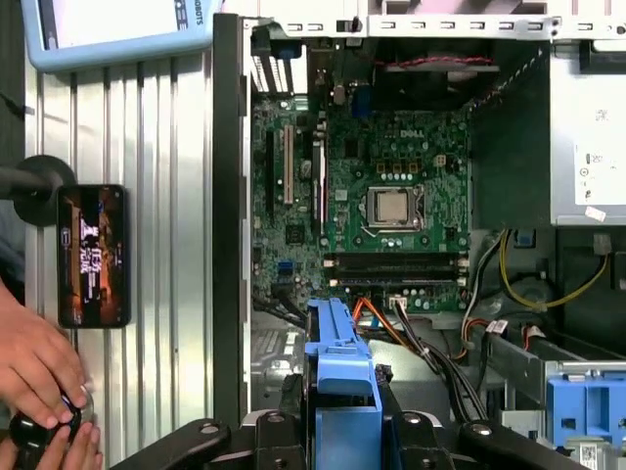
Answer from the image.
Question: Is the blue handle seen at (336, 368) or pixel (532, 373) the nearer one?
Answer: the blue handle seen at (336, 368)

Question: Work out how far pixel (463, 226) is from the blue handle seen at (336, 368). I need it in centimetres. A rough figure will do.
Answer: 35 cm

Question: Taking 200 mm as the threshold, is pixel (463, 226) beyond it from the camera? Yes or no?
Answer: yes

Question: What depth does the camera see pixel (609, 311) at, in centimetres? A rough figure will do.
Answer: 36 cm

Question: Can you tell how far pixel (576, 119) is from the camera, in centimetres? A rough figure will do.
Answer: 30 cm

